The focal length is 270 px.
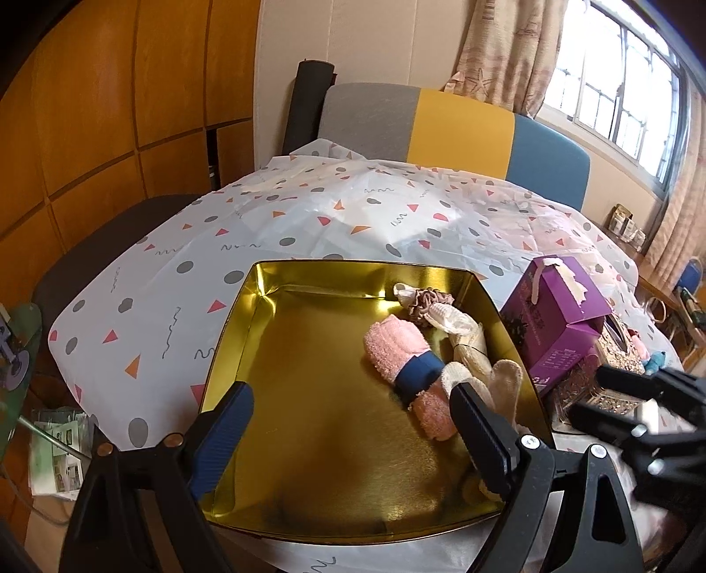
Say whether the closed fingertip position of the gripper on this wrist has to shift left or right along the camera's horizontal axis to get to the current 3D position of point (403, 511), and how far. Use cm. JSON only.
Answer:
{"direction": "right", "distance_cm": 4.3}

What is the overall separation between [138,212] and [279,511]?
2.750 ft

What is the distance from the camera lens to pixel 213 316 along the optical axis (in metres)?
0.31

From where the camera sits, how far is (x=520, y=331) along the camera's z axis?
248 mm

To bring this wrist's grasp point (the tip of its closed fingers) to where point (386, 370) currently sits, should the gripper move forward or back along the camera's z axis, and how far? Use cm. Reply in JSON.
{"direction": "forward", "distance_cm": 11.1}

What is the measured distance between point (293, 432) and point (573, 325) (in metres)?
0.26

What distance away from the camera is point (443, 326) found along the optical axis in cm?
26.4

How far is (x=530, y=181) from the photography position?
789 millimetres

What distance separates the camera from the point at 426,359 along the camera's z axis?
0.765 feet

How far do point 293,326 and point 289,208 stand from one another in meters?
0.31

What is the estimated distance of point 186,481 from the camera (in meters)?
0.05

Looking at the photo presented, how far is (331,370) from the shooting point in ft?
0.88

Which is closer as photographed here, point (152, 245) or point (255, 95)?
point (152, 245)

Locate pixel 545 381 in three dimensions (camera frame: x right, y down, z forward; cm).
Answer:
(20.8, 7.9, 22.8)

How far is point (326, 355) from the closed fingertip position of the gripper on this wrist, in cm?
15.5

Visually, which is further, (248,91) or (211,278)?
(248,91)

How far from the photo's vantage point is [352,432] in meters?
0.22

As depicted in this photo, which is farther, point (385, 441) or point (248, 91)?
point (248, 91)

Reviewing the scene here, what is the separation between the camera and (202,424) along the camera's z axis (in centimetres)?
7.5

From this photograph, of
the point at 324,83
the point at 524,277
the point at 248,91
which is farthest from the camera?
the point at 248,91

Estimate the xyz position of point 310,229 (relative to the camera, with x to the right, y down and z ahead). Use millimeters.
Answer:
(-72, -142, 474)

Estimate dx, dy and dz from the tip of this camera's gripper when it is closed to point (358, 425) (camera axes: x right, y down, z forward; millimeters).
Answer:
(7, 70, 97)

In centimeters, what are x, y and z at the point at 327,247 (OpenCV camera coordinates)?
(-3.7, -9.9, 43.0)

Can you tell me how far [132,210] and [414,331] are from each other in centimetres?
87.9

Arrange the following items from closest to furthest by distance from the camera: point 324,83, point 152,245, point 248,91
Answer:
point 152,245
point 324,83
point 248,91

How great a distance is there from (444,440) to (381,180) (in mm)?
589

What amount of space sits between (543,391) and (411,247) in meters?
0.32
